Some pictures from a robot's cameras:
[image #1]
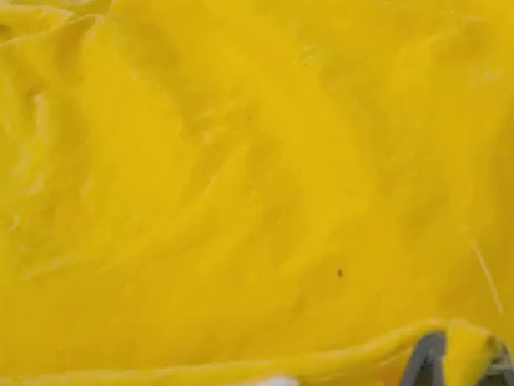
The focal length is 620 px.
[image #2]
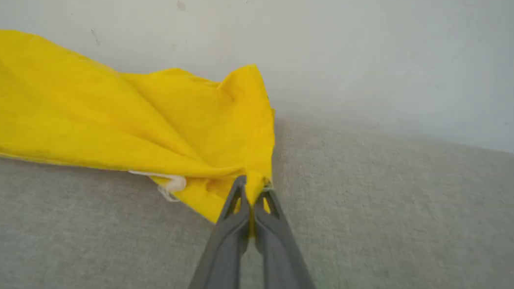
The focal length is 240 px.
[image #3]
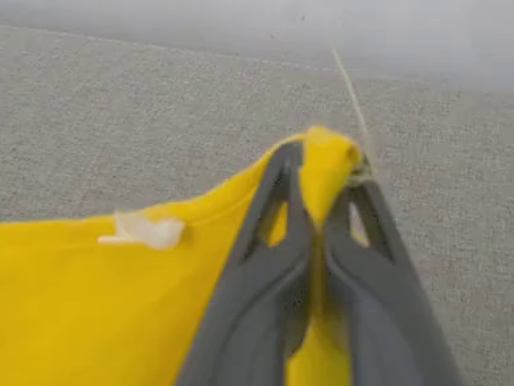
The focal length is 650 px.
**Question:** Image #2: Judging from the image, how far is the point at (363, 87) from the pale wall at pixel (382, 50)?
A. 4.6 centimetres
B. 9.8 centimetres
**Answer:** A.

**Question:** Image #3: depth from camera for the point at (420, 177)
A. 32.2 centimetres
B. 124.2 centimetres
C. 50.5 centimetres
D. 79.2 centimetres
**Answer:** A.

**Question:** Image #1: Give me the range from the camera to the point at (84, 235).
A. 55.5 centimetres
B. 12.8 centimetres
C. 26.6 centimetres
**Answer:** C.

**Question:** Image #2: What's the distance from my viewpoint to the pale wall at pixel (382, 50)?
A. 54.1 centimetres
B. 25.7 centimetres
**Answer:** B.

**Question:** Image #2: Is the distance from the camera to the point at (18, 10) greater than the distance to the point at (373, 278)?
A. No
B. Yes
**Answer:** B.

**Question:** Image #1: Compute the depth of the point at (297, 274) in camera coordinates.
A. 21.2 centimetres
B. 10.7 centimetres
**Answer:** A.

